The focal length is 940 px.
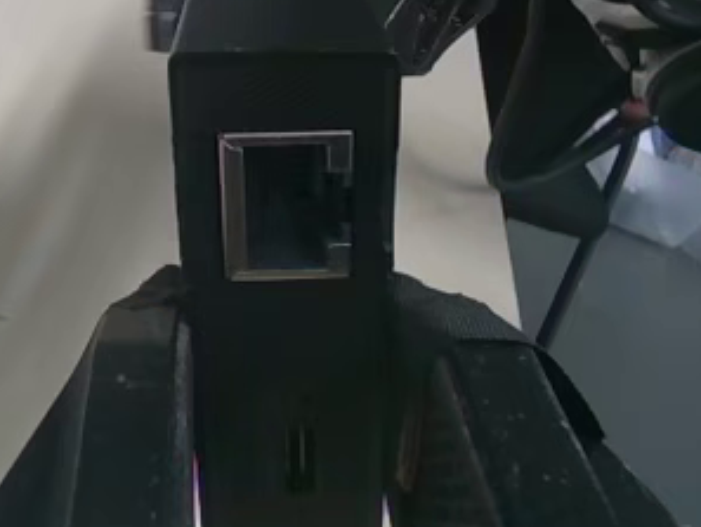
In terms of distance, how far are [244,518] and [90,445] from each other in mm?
32

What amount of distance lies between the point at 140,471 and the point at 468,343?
29 mm

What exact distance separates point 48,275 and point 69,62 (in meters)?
0.117

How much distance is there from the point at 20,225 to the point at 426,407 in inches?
8.11

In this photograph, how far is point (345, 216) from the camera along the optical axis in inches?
3.45

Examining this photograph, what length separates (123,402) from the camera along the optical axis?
2.76 inches

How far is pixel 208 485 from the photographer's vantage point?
0.304ft

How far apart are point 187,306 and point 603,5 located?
29.6 centimetres

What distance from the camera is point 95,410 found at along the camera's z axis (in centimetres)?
6.8

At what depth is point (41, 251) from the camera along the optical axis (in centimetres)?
25.4

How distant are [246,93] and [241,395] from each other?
29 mm

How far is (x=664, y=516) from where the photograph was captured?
6.6cm

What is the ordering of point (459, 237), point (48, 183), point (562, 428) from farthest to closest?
point (459, 237) > point (48, 183) > point (562, 428)

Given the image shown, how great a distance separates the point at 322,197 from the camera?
87 mm

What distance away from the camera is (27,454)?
67 millimetres

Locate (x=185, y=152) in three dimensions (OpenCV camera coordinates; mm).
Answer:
(-15, -10, 85)

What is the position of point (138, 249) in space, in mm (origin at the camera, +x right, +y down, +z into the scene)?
(-64, -4, 277)

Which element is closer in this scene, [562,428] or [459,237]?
[562,428]

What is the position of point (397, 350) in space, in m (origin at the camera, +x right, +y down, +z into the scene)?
(0.004, 0.008, 0.087)

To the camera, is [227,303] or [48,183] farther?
[48,183]

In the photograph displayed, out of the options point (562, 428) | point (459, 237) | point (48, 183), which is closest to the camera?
point (562, 428)

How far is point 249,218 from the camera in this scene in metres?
0.087
